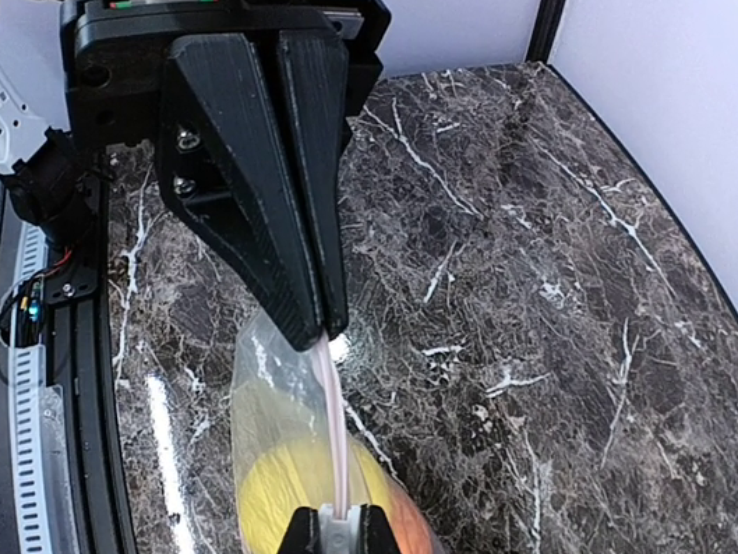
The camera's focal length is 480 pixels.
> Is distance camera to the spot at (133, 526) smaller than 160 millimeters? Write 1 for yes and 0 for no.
0
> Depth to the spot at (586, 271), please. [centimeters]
I'd say 50.6 centimeters.
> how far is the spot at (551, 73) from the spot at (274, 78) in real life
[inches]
They're about 29.2 inches apart.
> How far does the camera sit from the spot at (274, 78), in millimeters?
Maybe 114 millimeters.
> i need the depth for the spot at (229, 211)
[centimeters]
13.7 centimeters from the camera.
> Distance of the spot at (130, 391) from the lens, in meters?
Its depth is about 0.407 meters.
